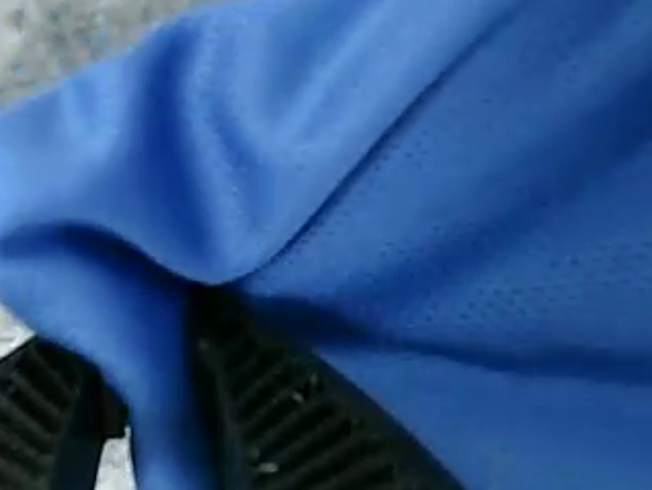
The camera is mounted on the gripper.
[request] Where along the depth axis is the spot at pixel [165, 247], counting from the camera? I need it in cm. No need to be exact.
[reply] 11 cm
[request] How far is the spot at pixel [538, 91] from where the picture was taken? I need it in cm. No need to be exact.
[reply] 10 cm
[request] So is the spot at pixel [335, 44] further from the camera than 20 cm, would you say? Return a boolean.
[reply] False
[request] depth from camera for the spot at pixel [347, 179]
I need it in cm. No need to be exact.
[reply] 11 cm
